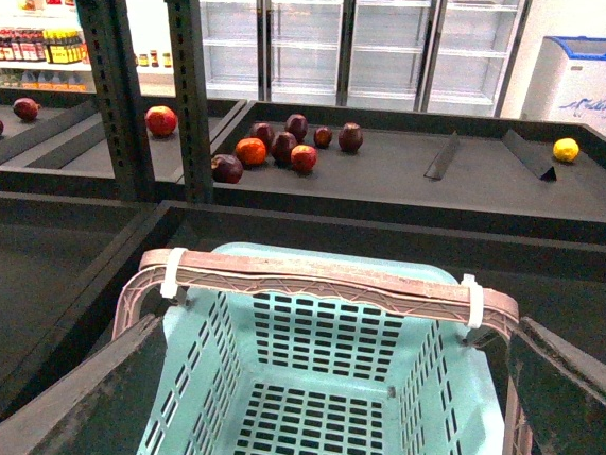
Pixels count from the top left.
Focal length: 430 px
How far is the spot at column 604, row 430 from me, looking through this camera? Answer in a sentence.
The depth of the spot at column 604, row 430 is 2.8 in.
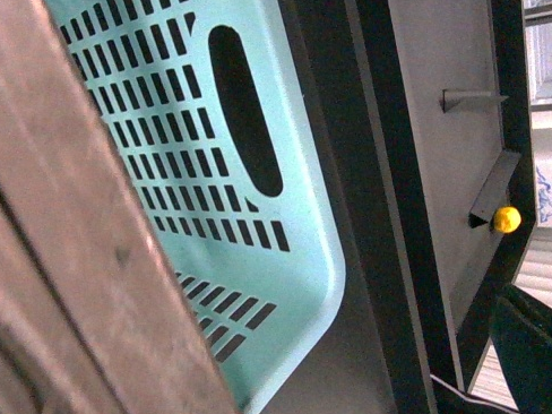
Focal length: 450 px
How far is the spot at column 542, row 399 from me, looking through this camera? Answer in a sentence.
The depth of the spot at column 542, row 399 is 3.3 in.
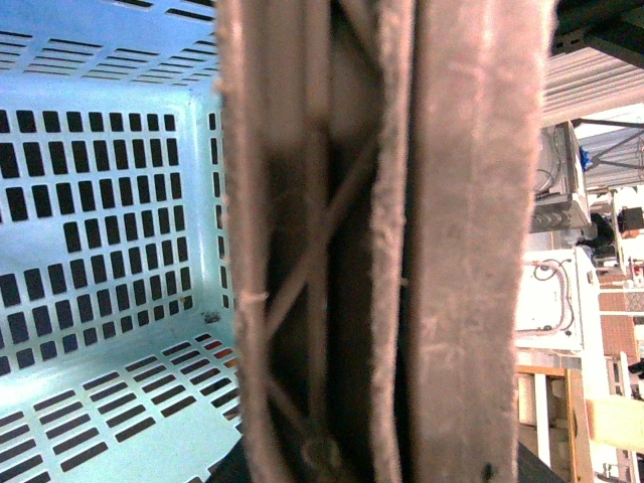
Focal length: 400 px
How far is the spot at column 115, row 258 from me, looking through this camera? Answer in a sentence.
The depth of the spot at column 115, row 258 is 11.8 in.
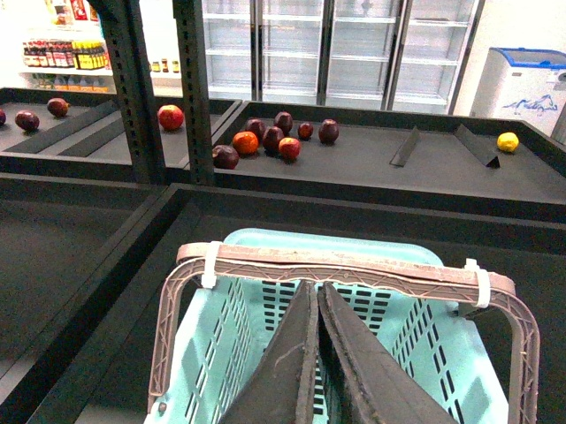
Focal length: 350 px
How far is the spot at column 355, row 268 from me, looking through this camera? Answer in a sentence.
The depth of the spot at column 355, row 268 is 10.6 in.
